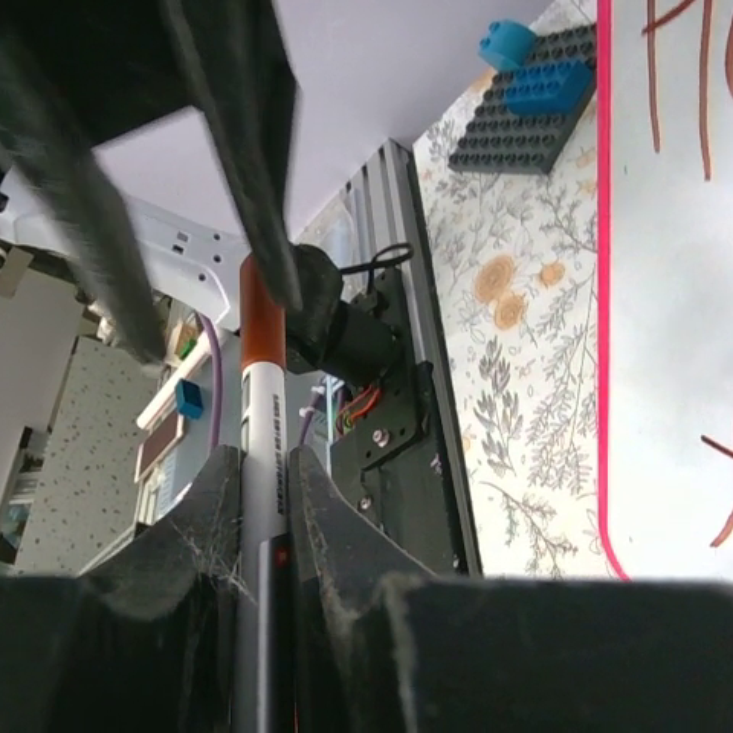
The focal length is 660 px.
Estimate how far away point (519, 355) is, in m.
0.46
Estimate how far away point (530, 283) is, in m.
0.47
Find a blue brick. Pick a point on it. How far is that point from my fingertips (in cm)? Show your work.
Where the fingertips would meet: pixel (265, 455), depth ~ 14.9 cm
Blue brick: pixel (532, 100), depth ~ 51.7 cm
Forward = object depth - fingertip depth = 51.7 - 14.9 = 36.8 cm
Right of the fingertips ~ 20.8 cm
Down from the fingertips ~ -23.4 cm
Straight-line distance = sqrt(forward**2 + right**2 + down**2) = sqrt(36.8**2 + 20.8**2 + (-23.4)**2) = 48.3 cm
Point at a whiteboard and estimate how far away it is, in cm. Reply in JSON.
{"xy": [671, 306], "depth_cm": 22.0}
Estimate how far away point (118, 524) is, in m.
2.39
